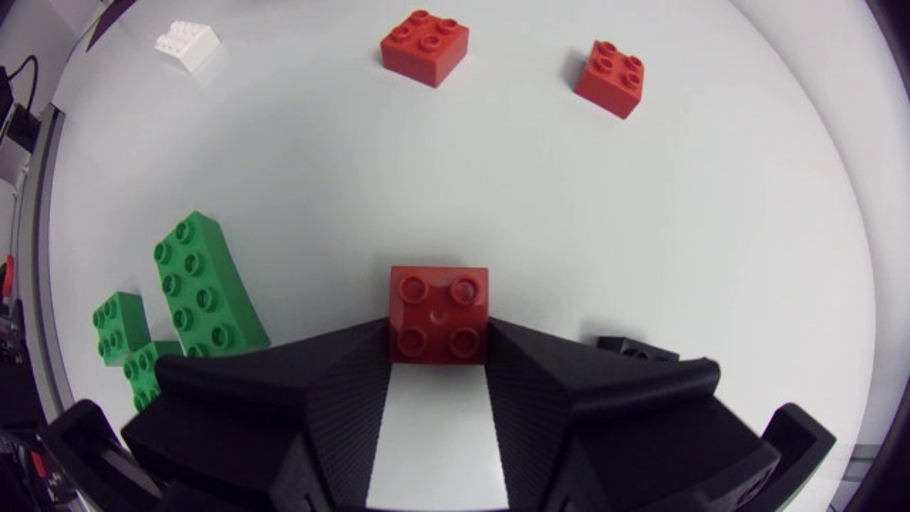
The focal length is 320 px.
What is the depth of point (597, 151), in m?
0.138
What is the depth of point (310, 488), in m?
0.037
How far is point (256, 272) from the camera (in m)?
0.120
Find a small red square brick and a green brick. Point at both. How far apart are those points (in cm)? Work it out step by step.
Small red square brick: at (437, 293), depth ≈ 10.5 cm
Green brick: at (213, 313), depth ≈ 9.7 cm
Difference in the image plane ≈ 8.4 cm
Depth difference = 10.5 - 9.7 = 0.8 cm
Total distance = sqrt(difference in the image plane^2 + depth difference^2) = sqrt(8.4^2 + 0.8^2) = 8.4 cm
